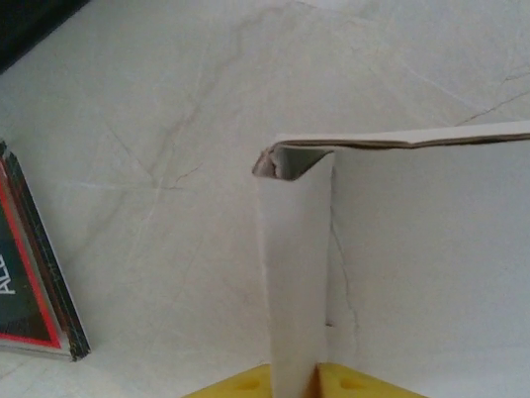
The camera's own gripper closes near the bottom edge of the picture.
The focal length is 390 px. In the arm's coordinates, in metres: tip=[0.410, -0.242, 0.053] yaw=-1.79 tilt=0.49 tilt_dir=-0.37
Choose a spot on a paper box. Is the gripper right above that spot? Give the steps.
Paper box: pixel (441, 261)
Spot straight below the gripper: (299, 385)
Gap right in the picture ≈ 0.049 m
Gap up in the picture ≈ 0.028 m
Picture right, in the arm's axes = (cos(yaw), sin(yaw)) = (cos(-1.79), sin(-1.79)) = (-0.217, -0.976)
Picture up, in the arm's axes = (-sin(yaw), cos(yaw)) = (0.976, -0.217)
Move = gap right × picture right + gap up × picture up = 0.049 × (-0.217, -0.976) + 0.028 × (0.976, -0.217) = (0.017, -0.054) m
New position = tip + move = (0.410, -0.242) + (0.017, -0.054) = (0.427, -0.296) m
Distance to move = √(0.017² + (-0.054)²) = 0.057 m
Lined up (within 0.02 m)? 0.057 ≥ 0.02, so no
